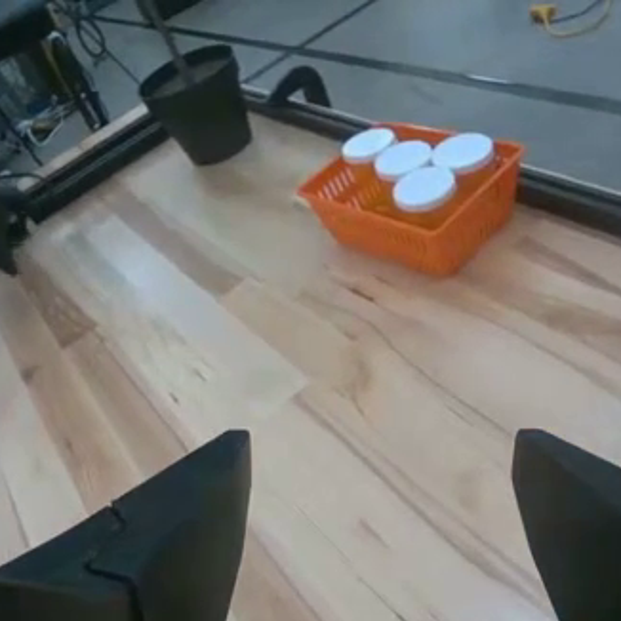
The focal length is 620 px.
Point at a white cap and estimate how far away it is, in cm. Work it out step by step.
Pixel: (408, 155)
Opposite edges: (376, 172), (429, 146)
Span in the image = √((429 - 376)² + (172 - 146)²) = 59 px
Actual span ≈ 4.5 cm
Depth = focal length · actual span / span in the image = 620 · 4.5 / 59 = 47.3 cm
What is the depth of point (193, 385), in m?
0.48
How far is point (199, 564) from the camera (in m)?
0.08
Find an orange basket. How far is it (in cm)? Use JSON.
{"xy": [433, 250], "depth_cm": 44.0}
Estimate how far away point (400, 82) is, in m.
2.65
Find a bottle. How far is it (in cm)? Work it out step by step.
Pixel: (463, 153)
Opposite edges: (454, 170), (492, 142)
Span in the image = √((492 - 454)² + (170 - 142)²) = 47 px
Actual span ≈ 3.6 cm
Depth = focal length · actual span / span in the image = 620 · 3.6 / 47 = 47.5 cm
